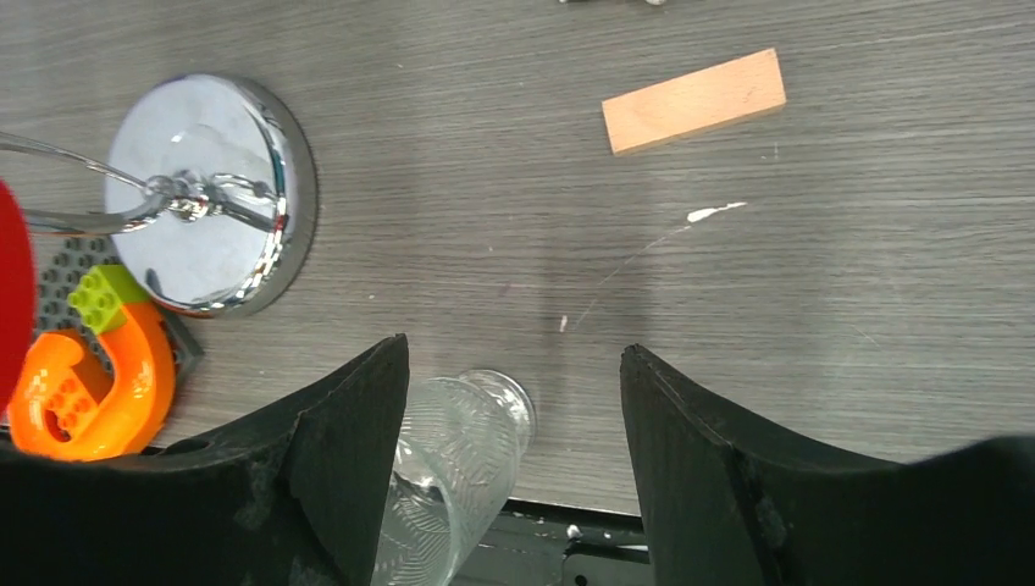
Input: In this picture, how far from the camera is the grey rod? Answer in cm. Round it. Number only.
Output: 29
Input: Would the wooden block go between two walls 4 centimetres apart?
Output: Yes.
Input: Tell me the actual length of the wooden block. Answer in cm. Round it. Number only.
Output: 7
Input: depth of the wooden block
Answer in cm. Round it. Number only.
Output: 22
